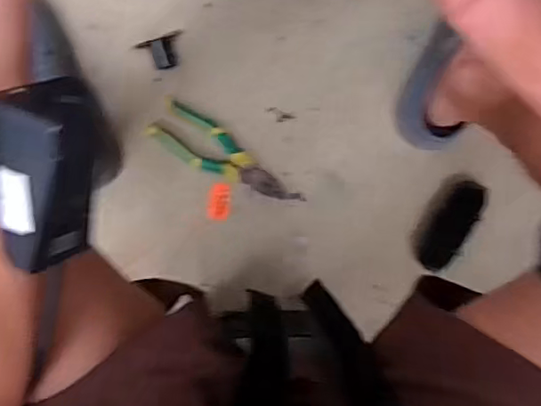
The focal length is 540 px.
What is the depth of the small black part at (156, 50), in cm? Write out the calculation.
Edge pixels: (135, 48), (176, 48)
Physical size across the view ≈ 5.2 cm
Size in pixels = 176 - 135 = 41 px
Distance = focal length · physical size / size in pixels = 540 · 5.2 / 41 = 68.5 cm
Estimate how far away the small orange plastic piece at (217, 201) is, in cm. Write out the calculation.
Edge pixels: (221, 182), (217, 220)
Physical size across the view ≈ 5.0 cm
Size in pixels = √((221 - 217)² + (220 - 182)²) = 38 px
Distance = focal length · physical size / size in pixels = 540 · 5.0 / 38 = 71.1 cm
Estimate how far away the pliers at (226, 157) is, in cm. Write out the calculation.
Edge pixels: (169, 102), (304, 199)
Physical size across the view ≈ 21.6 cm
Size in pixels = √((304 - 169)² + (199 - 102)²) = 166 px
Distance = focal length · physical size / size in pixels = 540 · 21.6 / 166 = 70.3 cm
